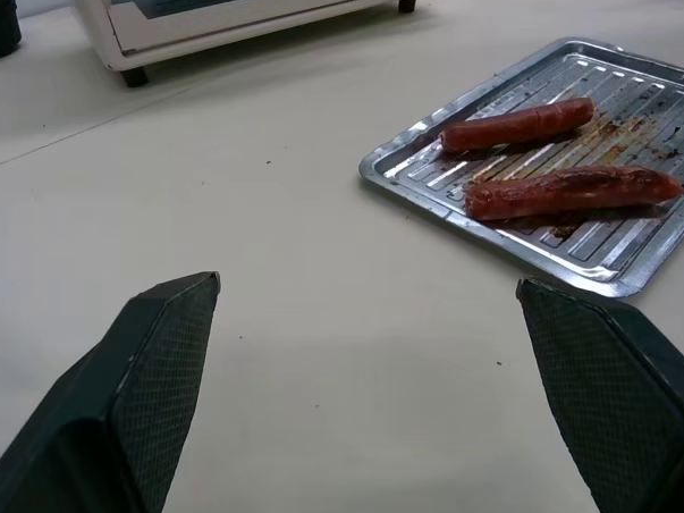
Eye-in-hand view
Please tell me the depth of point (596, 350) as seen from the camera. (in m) 0.073 metres from the camera.
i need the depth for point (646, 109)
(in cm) The camera is 27.1 centimetres from point (646, 109).
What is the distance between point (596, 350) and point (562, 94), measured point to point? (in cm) Looks like 26.5 centimetres.
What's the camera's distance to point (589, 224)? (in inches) Close to 7.9 inches.
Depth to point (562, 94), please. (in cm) I'd say 28.7 centimetres.
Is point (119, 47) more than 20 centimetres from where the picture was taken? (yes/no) Yes
